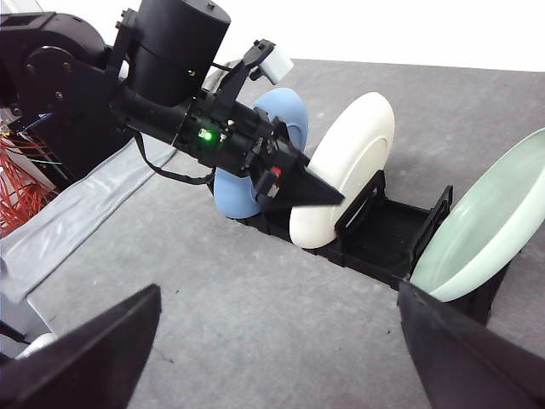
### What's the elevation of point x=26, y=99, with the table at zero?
12.9 inches

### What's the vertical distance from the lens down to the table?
16.1 inches

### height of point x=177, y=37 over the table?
12.9 inches

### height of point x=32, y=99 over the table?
12.8 inches

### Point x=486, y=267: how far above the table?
5.4 inches

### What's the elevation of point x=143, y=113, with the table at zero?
11.0 inches

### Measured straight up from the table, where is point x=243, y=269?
0.0 inches

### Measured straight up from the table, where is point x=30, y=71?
13.5 inches

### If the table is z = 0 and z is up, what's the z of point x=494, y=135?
0.0 inches

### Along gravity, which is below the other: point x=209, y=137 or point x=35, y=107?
point x=209, y=137

